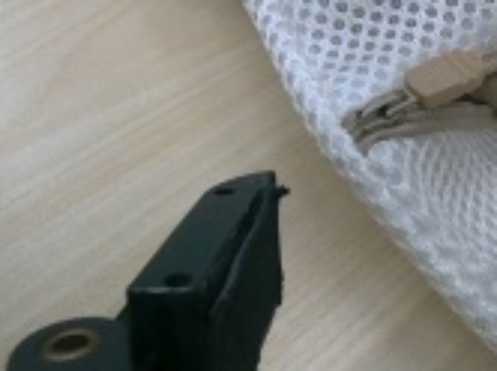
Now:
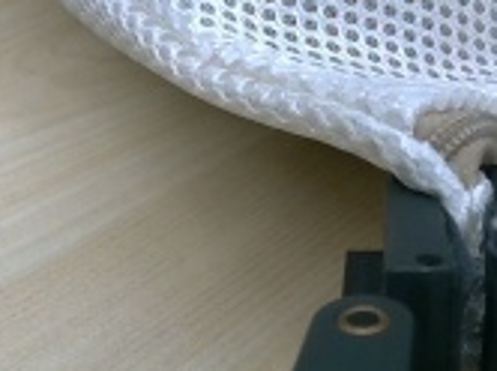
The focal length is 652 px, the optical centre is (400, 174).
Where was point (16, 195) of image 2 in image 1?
[208, 117]
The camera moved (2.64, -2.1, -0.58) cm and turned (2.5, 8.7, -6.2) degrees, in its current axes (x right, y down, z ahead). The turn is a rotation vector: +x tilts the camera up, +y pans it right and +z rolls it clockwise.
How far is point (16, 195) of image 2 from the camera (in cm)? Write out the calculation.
In image 1: (208, 117)
Lens distortion: small
Without the rotation = (208, 117) rotated by (-2.5, -8.7, 6.2) degrees = (102, 116)
Parallax in x = 102 − 16 = 86 px
Pixels from centre = 102 − 400 = -298 px
Depth = (focal length × move right − pixels from centre × move ahead) / parallax = (652 × 2.64 − (-298) × (-0.58)) / 86 = (1721.28 − 172.84) / 86 = 1548.44 / 86 = 18.0 cm
